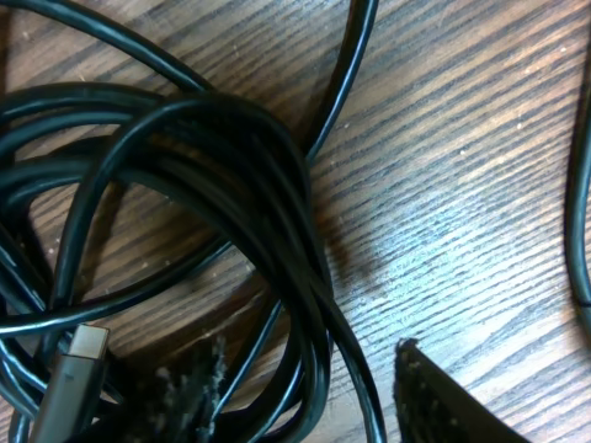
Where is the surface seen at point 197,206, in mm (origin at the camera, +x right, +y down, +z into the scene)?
(-21, -3, 88)

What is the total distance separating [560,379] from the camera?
125mm

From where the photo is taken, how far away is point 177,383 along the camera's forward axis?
0.072 m

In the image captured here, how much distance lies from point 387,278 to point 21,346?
3.93 inches

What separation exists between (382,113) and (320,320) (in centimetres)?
5.1

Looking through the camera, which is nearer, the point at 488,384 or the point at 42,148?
the point at 42,148

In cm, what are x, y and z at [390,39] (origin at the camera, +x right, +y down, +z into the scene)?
(2.1, -4.0, 8.8)

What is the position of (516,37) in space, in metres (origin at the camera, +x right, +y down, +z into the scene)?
(0.050, -0.041, 0.087)

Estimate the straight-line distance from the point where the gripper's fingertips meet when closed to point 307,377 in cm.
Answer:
0.7

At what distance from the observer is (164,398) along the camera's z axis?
0.218 feet

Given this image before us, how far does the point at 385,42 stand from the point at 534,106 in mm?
40

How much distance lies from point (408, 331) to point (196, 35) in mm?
96

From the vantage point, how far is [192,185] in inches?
3.44

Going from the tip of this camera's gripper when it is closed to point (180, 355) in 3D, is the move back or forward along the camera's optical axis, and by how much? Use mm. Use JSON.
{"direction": "forward", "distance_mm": 25}

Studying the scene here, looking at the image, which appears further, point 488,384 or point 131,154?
point 488,384

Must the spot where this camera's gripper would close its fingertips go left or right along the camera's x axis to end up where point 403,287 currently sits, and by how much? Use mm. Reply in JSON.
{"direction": "right", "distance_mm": 28}

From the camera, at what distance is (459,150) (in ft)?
0.319

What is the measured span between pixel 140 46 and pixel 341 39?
1.69 inches

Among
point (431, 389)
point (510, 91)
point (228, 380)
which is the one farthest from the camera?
point (228, 380)

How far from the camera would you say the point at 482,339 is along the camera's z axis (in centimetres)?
11.9

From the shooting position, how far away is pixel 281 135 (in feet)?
0.294

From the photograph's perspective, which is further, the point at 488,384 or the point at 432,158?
the point at 488,384

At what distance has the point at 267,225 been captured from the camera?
0.302ft

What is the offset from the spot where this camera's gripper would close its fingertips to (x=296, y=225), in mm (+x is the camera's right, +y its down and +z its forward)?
(-3, -33, 0)

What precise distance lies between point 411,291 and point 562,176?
1.93 inches

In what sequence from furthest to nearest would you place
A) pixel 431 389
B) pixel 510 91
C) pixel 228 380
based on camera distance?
pixel 228 380 → pixel 510 91 → pixel 431 389

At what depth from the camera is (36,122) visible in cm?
9.1
